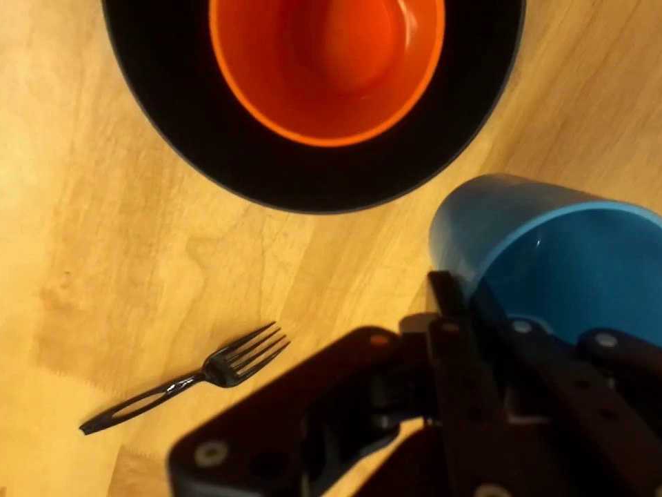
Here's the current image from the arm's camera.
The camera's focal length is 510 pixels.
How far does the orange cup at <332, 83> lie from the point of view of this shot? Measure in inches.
The orange cup at <332, 83> sits about 10.4 in away.
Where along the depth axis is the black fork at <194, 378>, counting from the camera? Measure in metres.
It's 0.360 m away.
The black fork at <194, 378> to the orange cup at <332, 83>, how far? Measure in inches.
8.8 in
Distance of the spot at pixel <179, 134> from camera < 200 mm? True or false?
false
